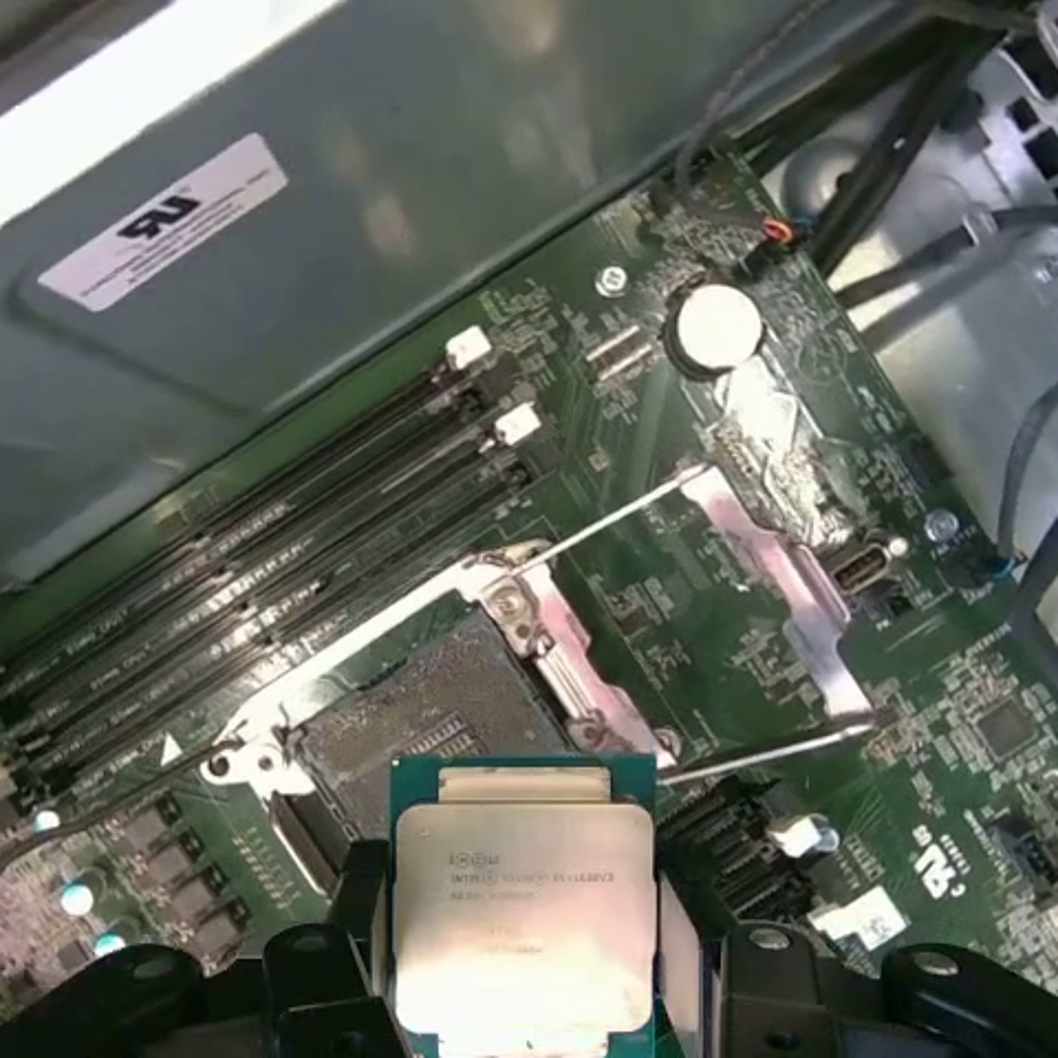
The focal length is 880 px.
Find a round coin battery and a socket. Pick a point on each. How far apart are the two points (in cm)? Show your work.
Round coin battery: pixel (719, 327), depth ≈ 20.9 cm
Socket: pixel (428, 726), depth ≈ 21.4 cm
Difference in the image plane ≈ 11.9 cm
Depth difference = 21.4 − 20.9 = 0.5 cm
Straight-line distance = √(difference in the image plane² + depth difference²) = √(11.9² + 0.5²) = 11.9 cm
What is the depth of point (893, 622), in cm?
21.6
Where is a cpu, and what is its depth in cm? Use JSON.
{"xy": [523, 895], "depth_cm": 14.4}
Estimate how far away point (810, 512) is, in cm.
21.6
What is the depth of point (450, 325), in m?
0.214
